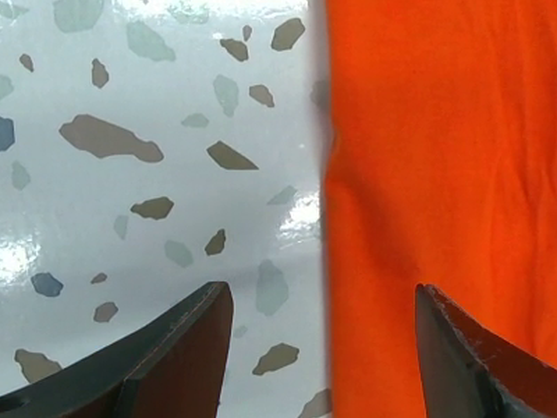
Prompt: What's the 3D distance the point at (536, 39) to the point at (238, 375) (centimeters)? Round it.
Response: 18 cm

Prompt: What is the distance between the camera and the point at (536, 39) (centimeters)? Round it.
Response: 20 cm

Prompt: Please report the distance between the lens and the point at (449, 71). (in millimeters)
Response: 199 mm

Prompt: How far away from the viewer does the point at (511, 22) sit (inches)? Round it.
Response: 8 in

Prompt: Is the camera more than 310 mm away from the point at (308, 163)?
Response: Nope

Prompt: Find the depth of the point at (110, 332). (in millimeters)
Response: 197 mm

